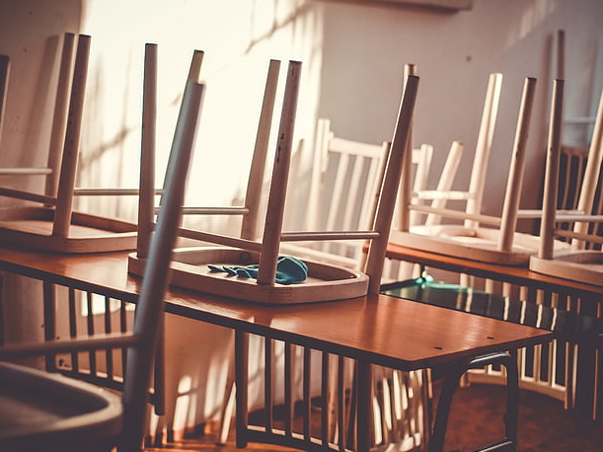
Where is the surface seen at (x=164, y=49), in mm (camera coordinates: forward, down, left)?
(2699, -502, 391)

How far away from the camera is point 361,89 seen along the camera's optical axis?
3451 mm

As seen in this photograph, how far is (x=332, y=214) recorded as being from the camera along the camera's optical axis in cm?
320

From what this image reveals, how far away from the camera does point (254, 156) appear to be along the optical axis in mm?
2089

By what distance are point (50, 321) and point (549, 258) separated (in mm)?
1274

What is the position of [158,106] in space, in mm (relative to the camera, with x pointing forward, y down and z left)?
(2733, -346, 413)

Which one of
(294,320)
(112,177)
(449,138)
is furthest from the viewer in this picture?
(449,138)

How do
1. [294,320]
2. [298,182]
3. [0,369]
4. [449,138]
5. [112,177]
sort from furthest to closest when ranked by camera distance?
[449,138]
[298,182]
[112,177]
[294,320]
[0,369]

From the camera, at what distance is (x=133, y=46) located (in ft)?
8.54

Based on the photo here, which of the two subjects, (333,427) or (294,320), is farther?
(333,427)

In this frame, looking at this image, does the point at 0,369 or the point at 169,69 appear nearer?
the point at 0,369

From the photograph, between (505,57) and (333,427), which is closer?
(333,427)

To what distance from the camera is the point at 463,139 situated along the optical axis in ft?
13.1

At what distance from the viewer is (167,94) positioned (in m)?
2.74

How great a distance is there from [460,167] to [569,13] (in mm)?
1072

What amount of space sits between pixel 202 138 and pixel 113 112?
37 centimetres

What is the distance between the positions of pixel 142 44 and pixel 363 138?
3.63 feet

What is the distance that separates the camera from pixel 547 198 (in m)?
2.44

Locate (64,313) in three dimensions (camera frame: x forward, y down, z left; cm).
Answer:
(259, 24, 65)

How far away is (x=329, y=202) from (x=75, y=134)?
164 cm

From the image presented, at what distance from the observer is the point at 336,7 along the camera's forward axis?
328cm

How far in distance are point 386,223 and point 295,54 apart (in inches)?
54.3

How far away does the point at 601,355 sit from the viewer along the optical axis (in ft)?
10.5
